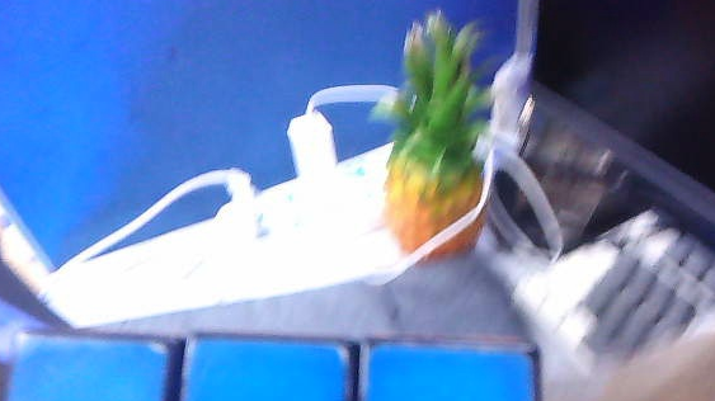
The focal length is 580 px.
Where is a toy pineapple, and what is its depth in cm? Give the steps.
Position in the image: (434, 182)
Endpoints: (422, 243), (444, 17)
Span in the image = √((444 - 422)² + (243 - 17)²) = 227 px
Real span ≈ 19.2 cm
Distance from the camera = focal length · real span / span in the image = 580 · 19.2 / 227 = 49.1 cm
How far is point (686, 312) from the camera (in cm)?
44.6
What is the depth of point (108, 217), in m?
0.596
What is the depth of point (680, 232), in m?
0.503
